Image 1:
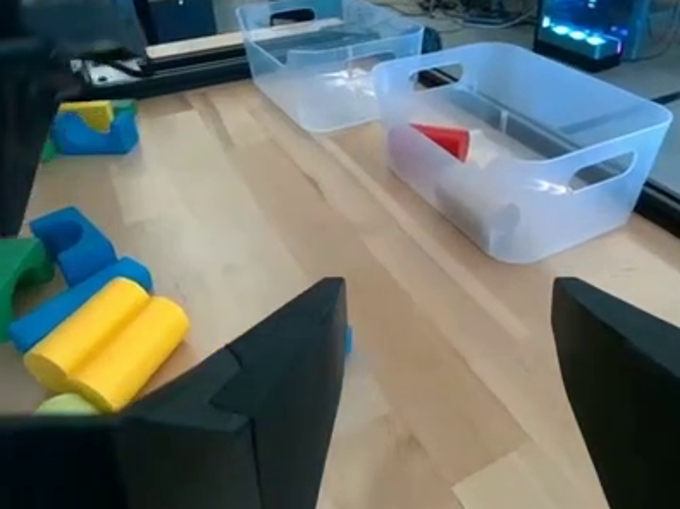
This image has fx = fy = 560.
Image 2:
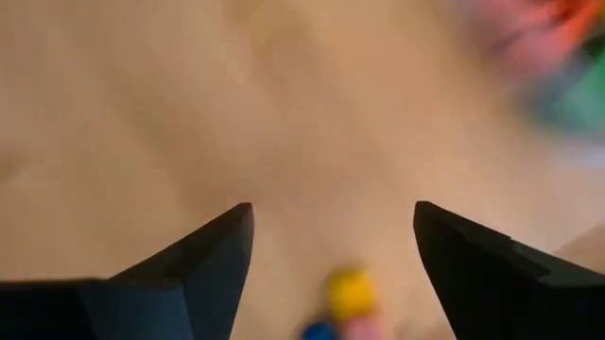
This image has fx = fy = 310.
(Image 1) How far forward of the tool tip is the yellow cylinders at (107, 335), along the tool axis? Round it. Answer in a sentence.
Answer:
Counting only the direction the gripper points, the yellow cylinders at (107, 335) is ahead of the jaw tips by 0.15 m.
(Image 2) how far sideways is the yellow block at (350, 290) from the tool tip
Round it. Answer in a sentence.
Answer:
Centering the tool tip on the yellow block at (350, 290) calls for a sideways translation of 0.02 m right.
